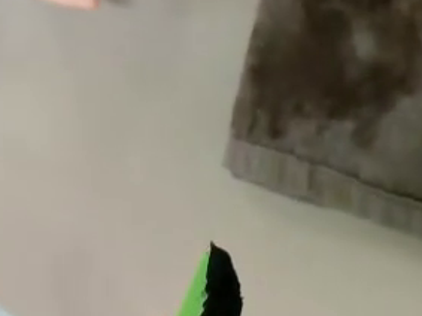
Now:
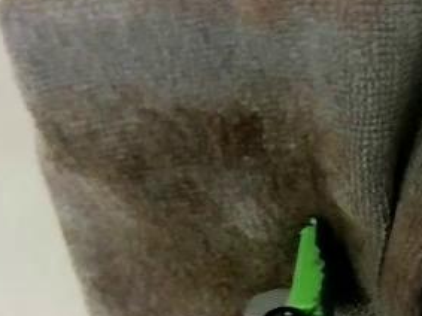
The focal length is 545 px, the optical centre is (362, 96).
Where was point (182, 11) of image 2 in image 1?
out of view
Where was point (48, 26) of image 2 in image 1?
out of view
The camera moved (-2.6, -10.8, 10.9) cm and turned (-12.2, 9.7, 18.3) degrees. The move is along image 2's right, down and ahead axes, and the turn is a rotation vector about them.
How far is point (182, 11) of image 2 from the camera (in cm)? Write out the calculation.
Match in image 1: out of view, so can't triangulate
Depth by eye ≈ 12.2 cm
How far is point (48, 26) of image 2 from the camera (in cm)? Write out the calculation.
Match in image 1: out of view, so can't triangulate
Depth by eye ≈ 12.4 cm
